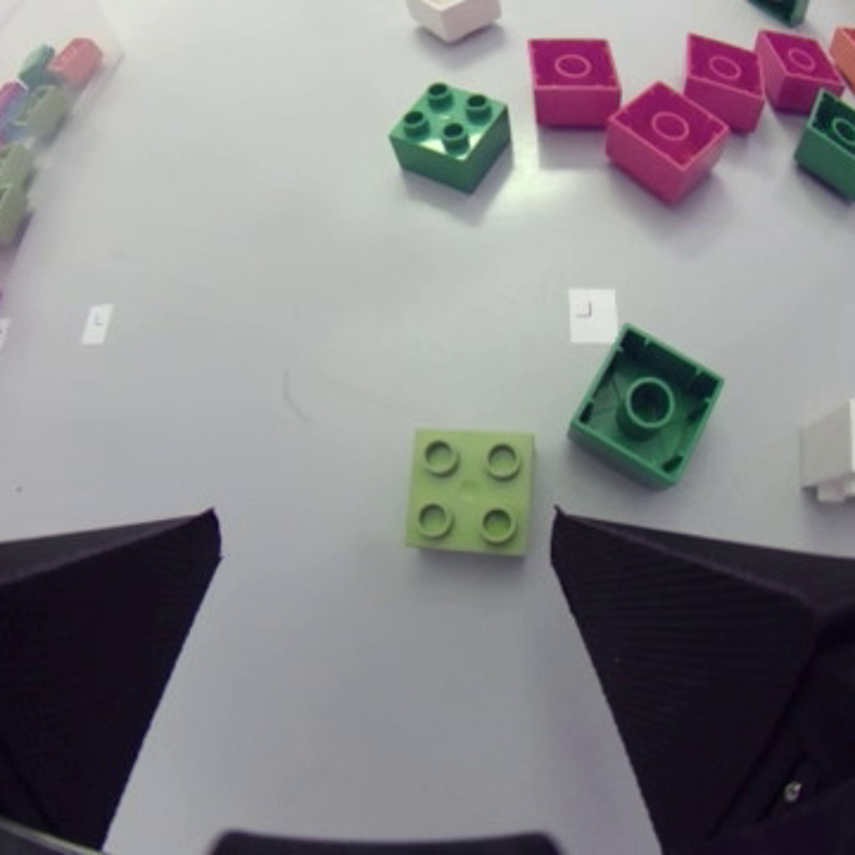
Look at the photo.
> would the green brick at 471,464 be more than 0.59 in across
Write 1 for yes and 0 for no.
1
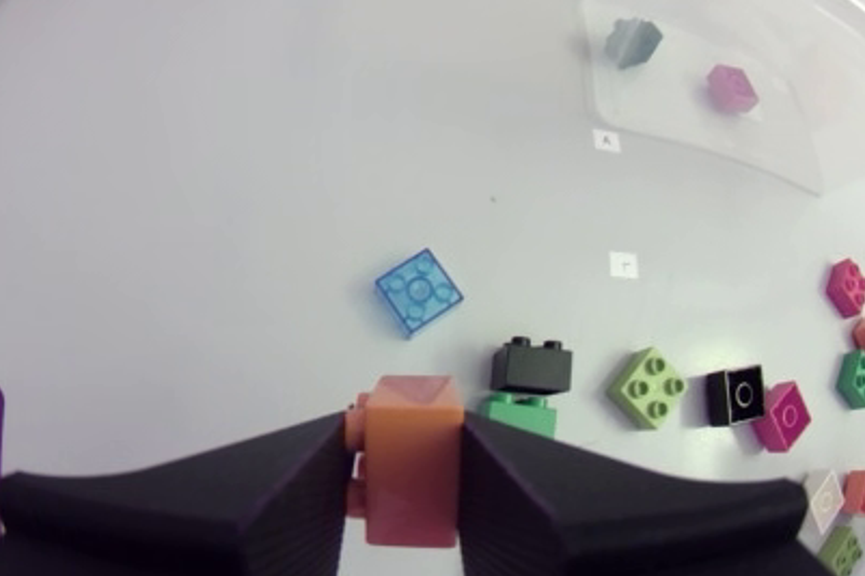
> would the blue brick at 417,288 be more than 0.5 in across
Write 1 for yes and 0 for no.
1
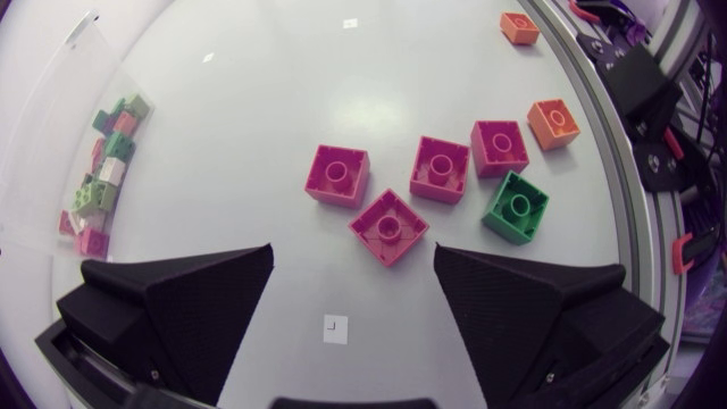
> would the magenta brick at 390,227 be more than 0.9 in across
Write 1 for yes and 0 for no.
1
